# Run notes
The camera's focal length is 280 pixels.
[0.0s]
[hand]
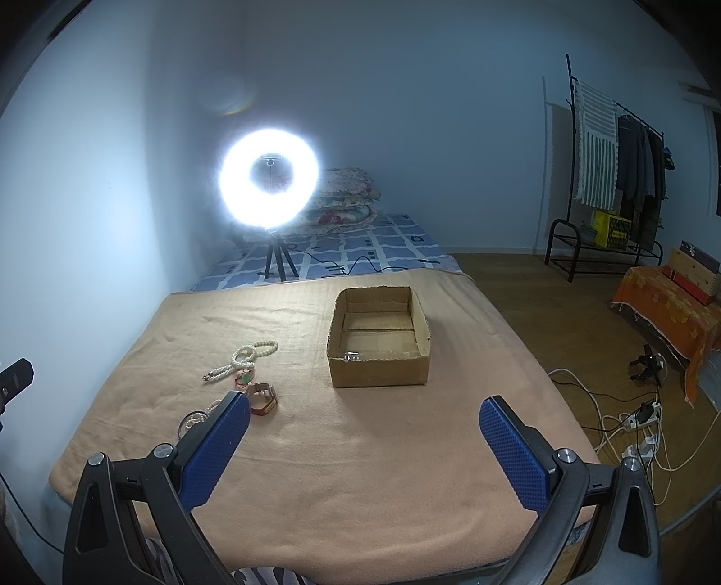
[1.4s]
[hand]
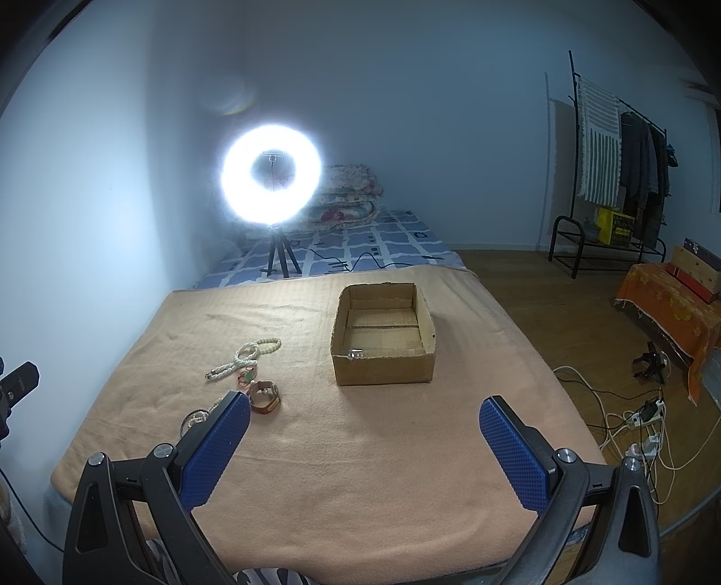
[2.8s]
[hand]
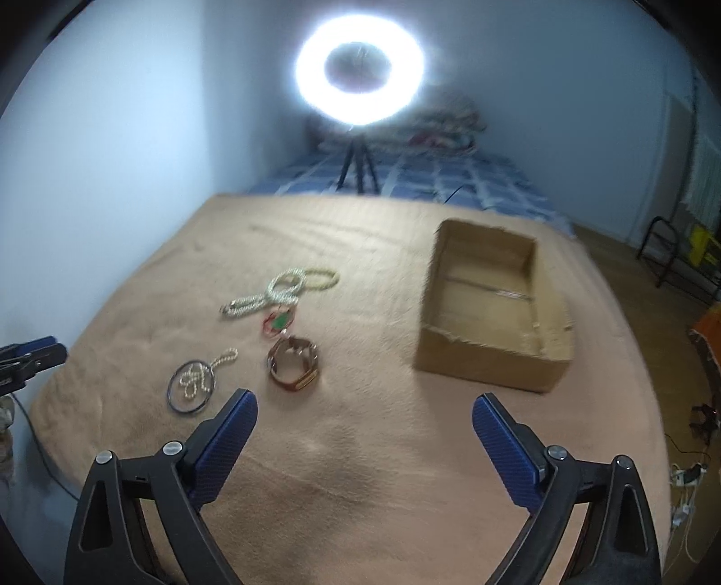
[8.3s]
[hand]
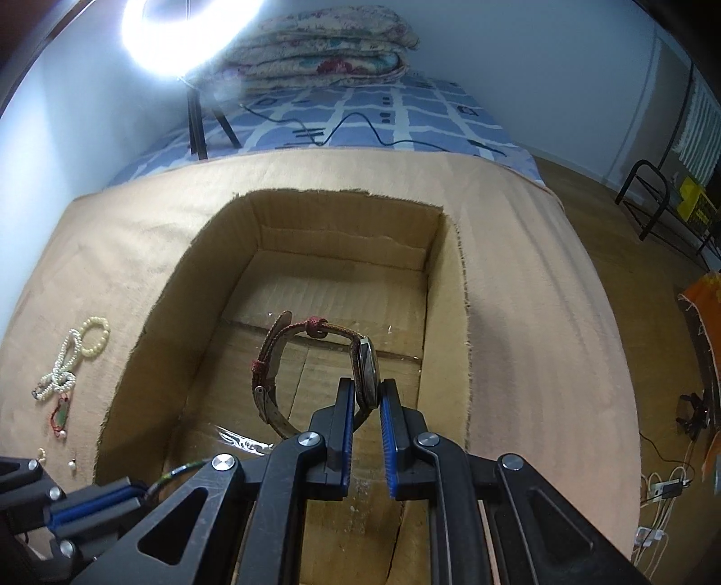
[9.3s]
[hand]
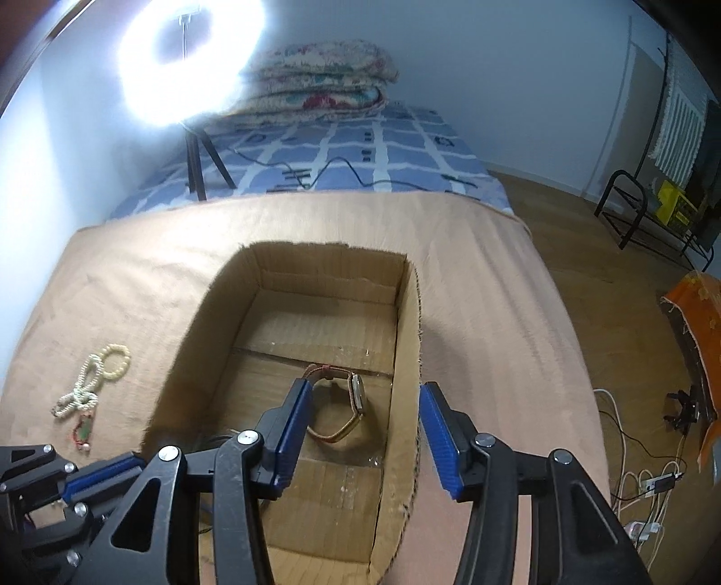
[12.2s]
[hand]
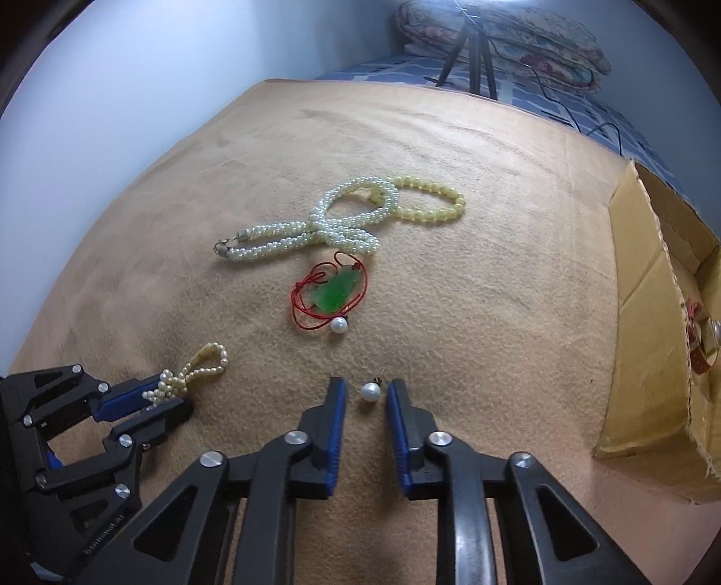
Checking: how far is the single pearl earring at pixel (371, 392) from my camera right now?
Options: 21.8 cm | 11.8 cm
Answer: 11.8 cm
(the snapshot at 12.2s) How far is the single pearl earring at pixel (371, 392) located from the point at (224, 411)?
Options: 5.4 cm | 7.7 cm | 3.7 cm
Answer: 7.7 cm
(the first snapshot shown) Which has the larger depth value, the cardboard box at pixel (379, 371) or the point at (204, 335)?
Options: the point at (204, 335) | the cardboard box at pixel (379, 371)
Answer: the point at (204, 335)
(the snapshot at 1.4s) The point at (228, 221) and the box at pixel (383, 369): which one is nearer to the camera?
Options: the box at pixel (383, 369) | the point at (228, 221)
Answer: the box at pixel (383, 369)
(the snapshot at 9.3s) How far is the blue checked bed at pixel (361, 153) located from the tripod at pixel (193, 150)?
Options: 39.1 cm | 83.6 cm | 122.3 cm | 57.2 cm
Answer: 39.1 cm
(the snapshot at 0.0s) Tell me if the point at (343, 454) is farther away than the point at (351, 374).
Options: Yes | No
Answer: No
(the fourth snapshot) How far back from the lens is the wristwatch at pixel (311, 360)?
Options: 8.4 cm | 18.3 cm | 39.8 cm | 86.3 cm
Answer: 18.3 cm
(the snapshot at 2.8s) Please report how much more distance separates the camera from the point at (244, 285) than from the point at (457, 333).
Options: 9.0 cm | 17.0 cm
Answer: 9.0 cm
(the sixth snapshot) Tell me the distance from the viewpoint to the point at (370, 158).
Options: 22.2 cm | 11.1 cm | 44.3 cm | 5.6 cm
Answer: 22.2 cm
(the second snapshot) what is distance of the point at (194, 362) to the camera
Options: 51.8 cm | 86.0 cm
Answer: 51.8 cm
